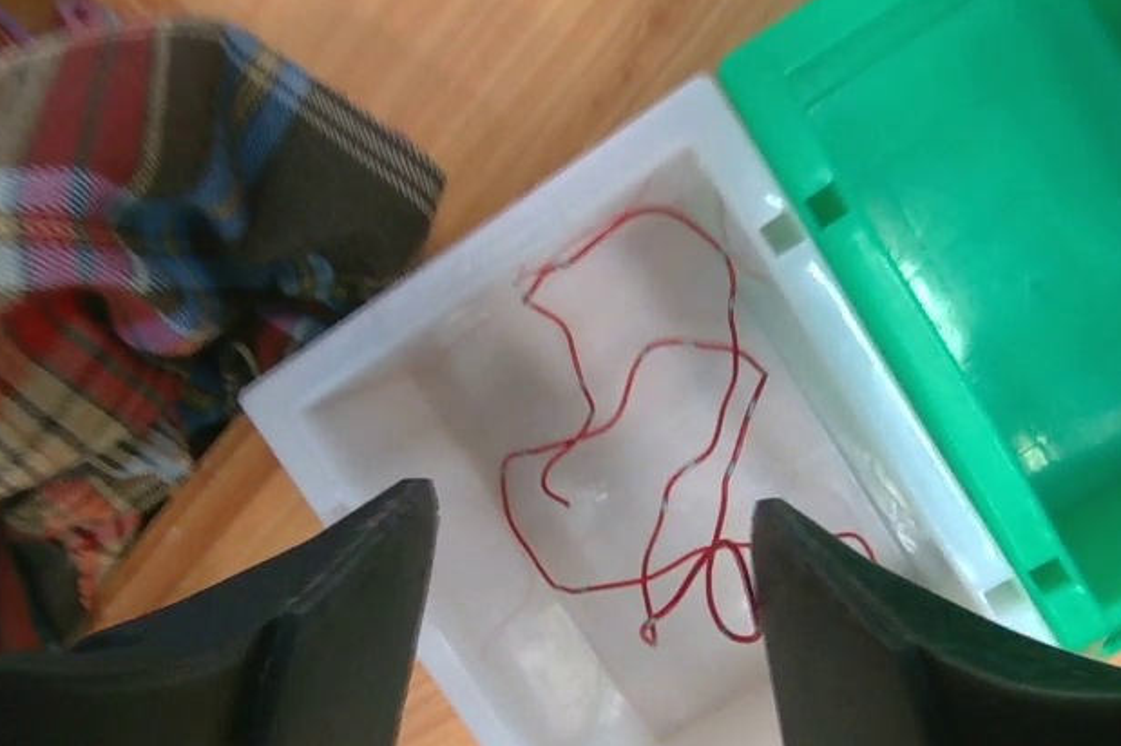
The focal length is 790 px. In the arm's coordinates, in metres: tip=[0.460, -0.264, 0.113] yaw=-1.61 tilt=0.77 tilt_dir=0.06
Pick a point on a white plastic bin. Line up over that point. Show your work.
White plastic bin: at (627, 730)
Spot straight below the gripper: (625, 437)
Gap right in the image ~ 0.003 m
Gap up in the image ~ -0.088 m
Image right, in the arm's axes = (cos(yaw), sin(yaw)) = (cos(-1.61), sin(-1.61)) = (-0.039, -0.999)
Image up, in the arm's axes = (-sin(yaw), cos(yaw)) = (0.999, -0.039)
Move = gap right * image right + gap up * image up = 0.003 * (-0.039, -0.999) + (-0.088) * (0.999, -0.039) = (-0.088, 0.000) m
Goal = tip + move = (0.460, -0.264) + (-0.088, 0.000) = (0.372, -0.264) m
Distance to move = sqrt((-0.088)**2 + 0.000**2) = 0.088 m
Lined up before the move (within 0.02 m)? 0.088 >= 0.02, so no
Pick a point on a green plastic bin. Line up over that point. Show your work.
Green plastic bin: at (1053, 133)
Spot straight below the gripper: (625, 437)
Gap right in the image ~ 0.118 m
Gap up in the image ~ 0.092 m
Image right, in the arm's axes = (cos(yaw), sin(yaw)) = (cos(-1.61), sin(-1.61)) = (-0.039, -0.999)
Image up, in the arm's axes = (-sin(yaw), cos(yaw)) = (0.999, -0.039)
Move = gap right * image right + gap up * image up = 0.118 * (-0.039, -0.999) + 0.092 * (0.999, -0.039) = (0.087, -0.121) m
Goal = tip + move = (0.460, -0.264) + (0.087, -0.121) = (0.547, -0.385) m
Distance to move = sqrt(0.087**2 + (-0.121)**2) = 0.149 m
Lined up before the move (within 0.02 m)? 0.149 >= 0.02, so no
